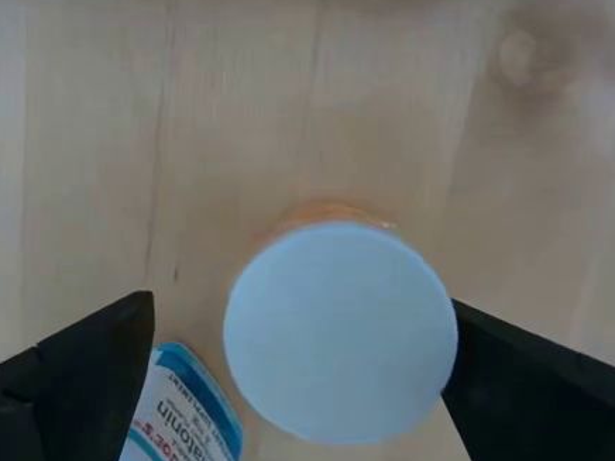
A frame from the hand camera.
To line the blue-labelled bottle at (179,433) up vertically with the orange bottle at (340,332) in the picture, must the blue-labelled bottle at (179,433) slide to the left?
no

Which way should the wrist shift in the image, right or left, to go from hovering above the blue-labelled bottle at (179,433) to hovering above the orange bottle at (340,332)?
right

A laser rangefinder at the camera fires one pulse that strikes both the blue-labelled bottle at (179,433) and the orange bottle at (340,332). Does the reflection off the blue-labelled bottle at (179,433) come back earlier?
no

